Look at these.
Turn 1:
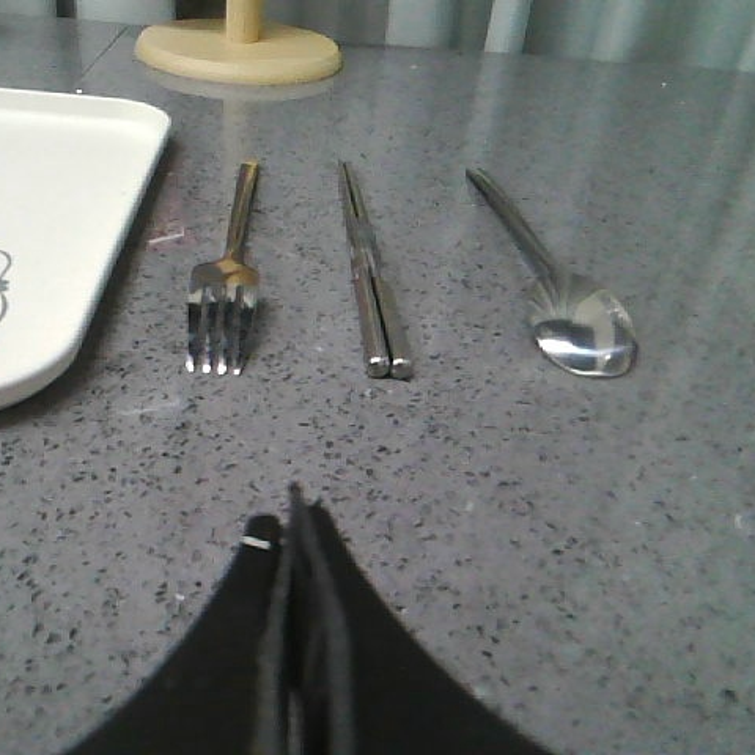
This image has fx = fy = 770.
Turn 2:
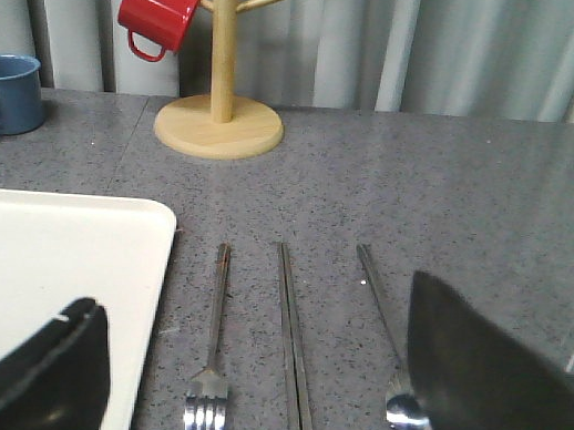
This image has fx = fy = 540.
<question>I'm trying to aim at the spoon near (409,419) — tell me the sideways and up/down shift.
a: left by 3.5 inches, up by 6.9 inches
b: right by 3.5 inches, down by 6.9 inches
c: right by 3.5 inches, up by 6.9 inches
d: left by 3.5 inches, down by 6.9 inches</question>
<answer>b</answer>
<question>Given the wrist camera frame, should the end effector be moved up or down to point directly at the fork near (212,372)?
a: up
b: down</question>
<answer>b</answer>
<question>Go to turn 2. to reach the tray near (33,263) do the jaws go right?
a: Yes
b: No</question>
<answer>b</answer>
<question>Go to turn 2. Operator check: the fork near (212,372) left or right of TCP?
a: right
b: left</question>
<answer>b</answer>
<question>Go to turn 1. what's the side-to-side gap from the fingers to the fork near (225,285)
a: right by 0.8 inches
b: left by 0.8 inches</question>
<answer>b</answer>
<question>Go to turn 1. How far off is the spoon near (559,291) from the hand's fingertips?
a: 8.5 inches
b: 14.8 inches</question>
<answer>a</answer>
